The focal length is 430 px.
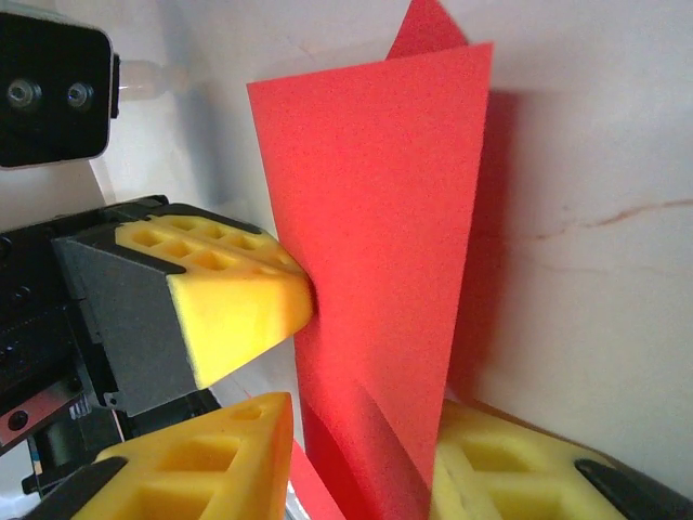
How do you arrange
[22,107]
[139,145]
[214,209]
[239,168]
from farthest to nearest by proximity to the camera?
[139,145], [214,209], [239,168], [22,107]

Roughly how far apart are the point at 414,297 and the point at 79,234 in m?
0.108

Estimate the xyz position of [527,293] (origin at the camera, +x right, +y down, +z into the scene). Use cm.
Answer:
(3.0, 0.5, 6.9)

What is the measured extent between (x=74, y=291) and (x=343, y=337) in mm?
86

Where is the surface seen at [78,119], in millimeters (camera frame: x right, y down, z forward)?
(-88, -47, 140)

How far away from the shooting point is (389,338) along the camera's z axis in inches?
3.41

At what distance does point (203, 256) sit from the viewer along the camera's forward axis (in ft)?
0.415

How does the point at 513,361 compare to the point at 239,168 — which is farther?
the point at 239,168

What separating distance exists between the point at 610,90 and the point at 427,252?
3.2cm

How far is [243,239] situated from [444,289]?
9.6 centimetres

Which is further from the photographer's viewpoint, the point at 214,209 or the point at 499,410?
the point at 214,209

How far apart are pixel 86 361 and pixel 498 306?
0.131m

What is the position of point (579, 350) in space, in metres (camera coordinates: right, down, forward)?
(0.036, 0.014, 0.064)

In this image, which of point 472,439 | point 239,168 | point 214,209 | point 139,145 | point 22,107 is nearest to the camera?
point 472,439

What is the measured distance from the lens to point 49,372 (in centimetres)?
13.6

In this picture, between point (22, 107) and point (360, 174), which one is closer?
point (360, 174)

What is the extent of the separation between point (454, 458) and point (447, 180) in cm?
4.2

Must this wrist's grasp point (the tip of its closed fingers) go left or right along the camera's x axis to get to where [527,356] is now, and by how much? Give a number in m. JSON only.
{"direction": "right", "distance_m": 0.030}

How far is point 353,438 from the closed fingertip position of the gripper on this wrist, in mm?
29

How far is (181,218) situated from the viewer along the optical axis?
0.153 meters

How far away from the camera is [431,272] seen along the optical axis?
0.224ft

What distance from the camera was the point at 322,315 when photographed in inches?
4.87

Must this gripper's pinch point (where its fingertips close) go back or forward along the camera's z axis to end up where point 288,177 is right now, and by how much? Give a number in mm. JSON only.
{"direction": "forward", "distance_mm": 26}

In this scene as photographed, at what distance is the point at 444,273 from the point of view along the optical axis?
2.57 inches

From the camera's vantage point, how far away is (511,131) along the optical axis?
63 millimetres

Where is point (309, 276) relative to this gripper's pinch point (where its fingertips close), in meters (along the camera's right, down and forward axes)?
(-0.012, -0.029, 0.033)

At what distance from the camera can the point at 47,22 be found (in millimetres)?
121
